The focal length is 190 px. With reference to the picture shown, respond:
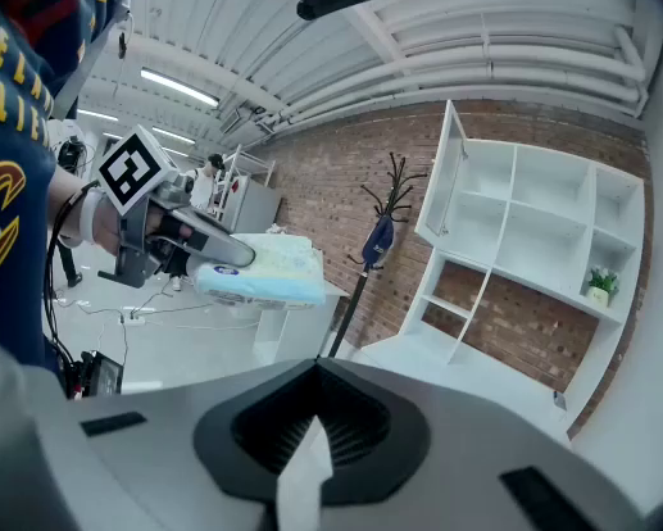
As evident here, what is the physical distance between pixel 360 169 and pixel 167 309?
2341 millimetres

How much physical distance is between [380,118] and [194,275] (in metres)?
2.022

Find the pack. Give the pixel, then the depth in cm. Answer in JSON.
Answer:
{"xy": [262, 272], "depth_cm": 19.5}

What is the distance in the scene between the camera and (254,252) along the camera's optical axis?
8.14 inches

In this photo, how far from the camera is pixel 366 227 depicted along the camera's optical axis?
1560 millimetres

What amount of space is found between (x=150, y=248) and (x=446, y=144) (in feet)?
3.291

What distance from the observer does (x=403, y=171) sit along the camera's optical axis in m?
1.388

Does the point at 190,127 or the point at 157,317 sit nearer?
the point at 157,317

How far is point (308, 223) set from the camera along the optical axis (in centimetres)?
200.8

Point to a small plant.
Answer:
[603,282]

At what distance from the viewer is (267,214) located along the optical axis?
227.3 cm

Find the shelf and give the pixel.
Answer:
[535, 249]

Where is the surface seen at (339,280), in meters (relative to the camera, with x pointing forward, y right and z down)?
(1.684, 0.068, 0.129)

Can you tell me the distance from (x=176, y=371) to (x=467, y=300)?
1.991m

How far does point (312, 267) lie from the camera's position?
8.49 inches

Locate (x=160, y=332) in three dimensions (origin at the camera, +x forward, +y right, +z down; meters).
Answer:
(1.284, -1.474, 0.587)

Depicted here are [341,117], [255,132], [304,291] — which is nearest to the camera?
[304,291]

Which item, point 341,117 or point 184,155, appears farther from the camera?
point 184,155

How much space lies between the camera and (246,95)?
1.902 m

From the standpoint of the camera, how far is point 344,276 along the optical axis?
1.656 metres
